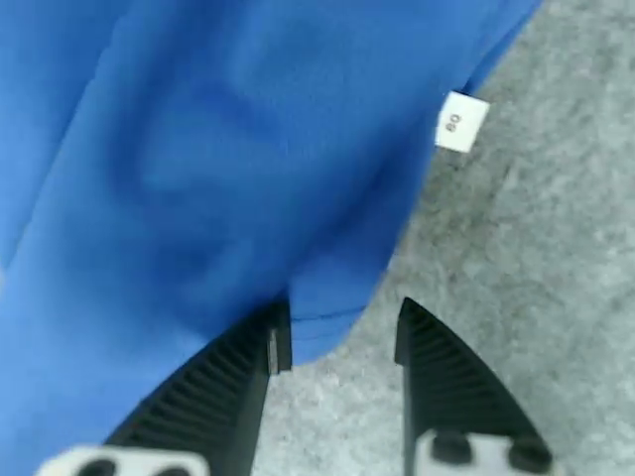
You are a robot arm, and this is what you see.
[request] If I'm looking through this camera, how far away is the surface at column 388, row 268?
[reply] Approximately 15.6 cm.
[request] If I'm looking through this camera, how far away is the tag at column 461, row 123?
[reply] Approximately 13.7 cm.
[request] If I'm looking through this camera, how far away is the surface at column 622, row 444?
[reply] Approximately 18.2 cm.
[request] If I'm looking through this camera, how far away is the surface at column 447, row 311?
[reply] Approximately 16.1 cm.
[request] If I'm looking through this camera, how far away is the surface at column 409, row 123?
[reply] Approximately 12.3 cm.
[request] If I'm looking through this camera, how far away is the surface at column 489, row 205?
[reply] Approximately 14.7 cm.
